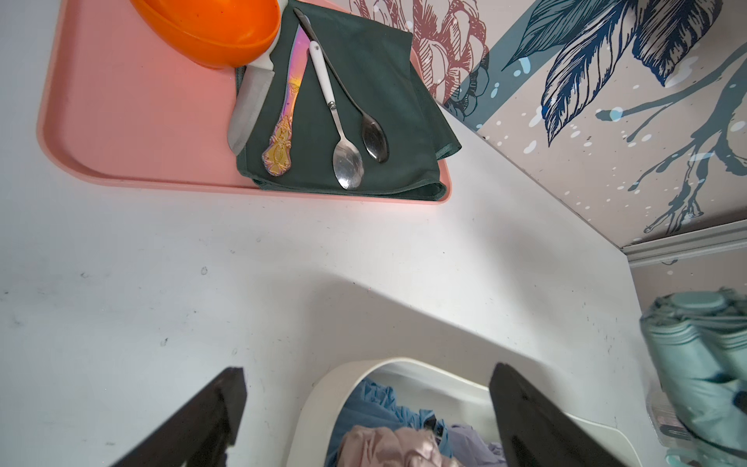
Q: How do I reposition the tool tip sideways and up or down so it's aimed at the spoon at pixel (372, 132)? Roughly is fine. Reply in plain English.
A: The offset is 4mm right and 43mm up.
Q: Find the left/right offset of the pink tray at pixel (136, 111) relative to the tips of the gripper. Roughly is fine. Reply in plain English.
A: It comes to 180mm left.
Q: what move, relative to the hand itself, reaches the orange bowl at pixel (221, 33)
Roughly is fine. Reply in plain English.
A: It's 131mm left, 128mm up and 219mm forward.
Q: How much further along its pointing direction must the tool tip go to reach the level of the spoon at pixel (372, 132)? Roughly is fine. Reply in plain English.
A: 264mm or so.
